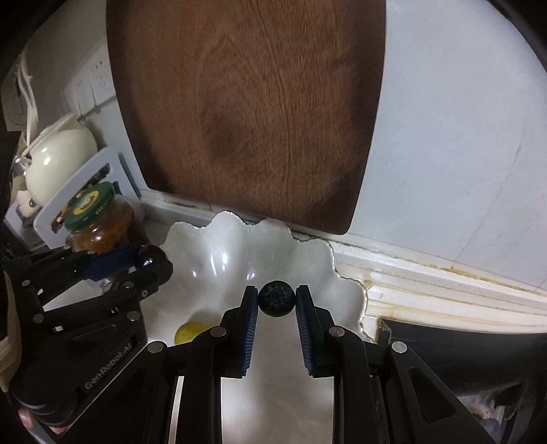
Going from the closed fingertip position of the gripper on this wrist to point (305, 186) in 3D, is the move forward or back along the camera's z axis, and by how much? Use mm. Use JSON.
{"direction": "forward", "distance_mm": 35}

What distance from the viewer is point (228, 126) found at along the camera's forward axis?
15.0cm

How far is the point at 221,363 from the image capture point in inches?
2.58

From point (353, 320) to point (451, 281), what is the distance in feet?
0.52

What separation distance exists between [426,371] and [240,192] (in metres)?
0.19

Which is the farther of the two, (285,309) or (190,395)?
(285,309)

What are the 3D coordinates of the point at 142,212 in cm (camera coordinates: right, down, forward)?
(-25.5, -4.2, 34.1)

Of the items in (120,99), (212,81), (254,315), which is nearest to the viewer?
(254,315)

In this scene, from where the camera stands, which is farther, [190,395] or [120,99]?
[120,99]

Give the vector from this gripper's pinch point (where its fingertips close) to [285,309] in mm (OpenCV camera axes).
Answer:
(4, 6, -12)

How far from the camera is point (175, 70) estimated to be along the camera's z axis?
0.12 meters

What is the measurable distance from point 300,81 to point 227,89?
55mm

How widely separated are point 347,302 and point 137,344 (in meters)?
0.17

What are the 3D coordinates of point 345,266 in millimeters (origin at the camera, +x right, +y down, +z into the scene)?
(86, 40, 253)

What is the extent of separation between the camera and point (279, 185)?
17.4 cm

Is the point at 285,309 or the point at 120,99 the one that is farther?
the point at 120,99

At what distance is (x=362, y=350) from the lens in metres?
0.06

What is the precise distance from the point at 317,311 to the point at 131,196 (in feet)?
1.21

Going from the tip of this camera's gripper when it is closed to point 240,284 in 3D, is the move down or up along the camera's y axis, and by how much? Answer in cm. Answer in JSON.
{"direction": "down", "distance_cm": 2.5}

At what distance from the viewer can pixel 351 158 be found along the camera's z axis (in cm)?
13.2

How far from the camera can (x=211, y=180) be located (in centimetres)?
20.0

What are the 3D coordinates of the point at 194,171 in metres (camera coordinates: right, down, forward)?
(-0.084, -0.065, 0.200)

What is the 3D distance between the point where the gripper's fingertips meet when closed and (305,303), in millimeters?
31

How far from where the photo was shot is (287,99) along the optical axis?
118mm

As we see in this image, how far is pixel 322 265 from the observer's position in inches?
8.46

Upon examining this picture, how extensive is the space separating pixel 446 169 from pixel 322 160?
11.3 cm

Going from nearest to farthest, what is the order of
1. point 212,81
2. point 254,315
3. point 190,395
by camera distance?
point 190,395
point 254,315
point 212,81
